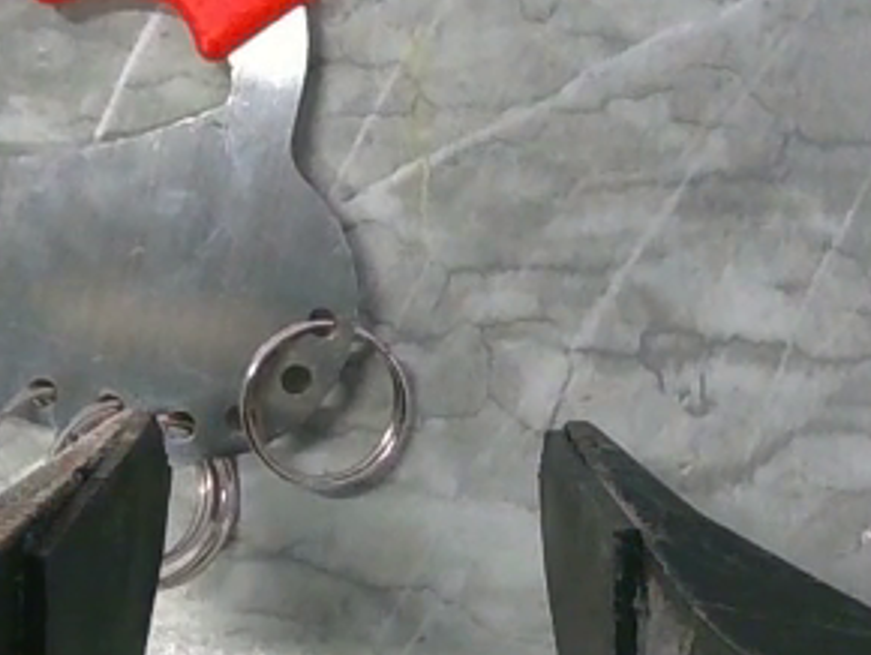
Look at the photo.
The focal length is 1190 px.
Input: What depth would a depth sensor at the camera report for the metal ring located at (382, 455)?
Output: Approximately 17 cm.
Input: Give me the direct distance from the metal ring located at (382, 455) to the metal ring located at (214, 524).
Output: Approximately 3 cm.
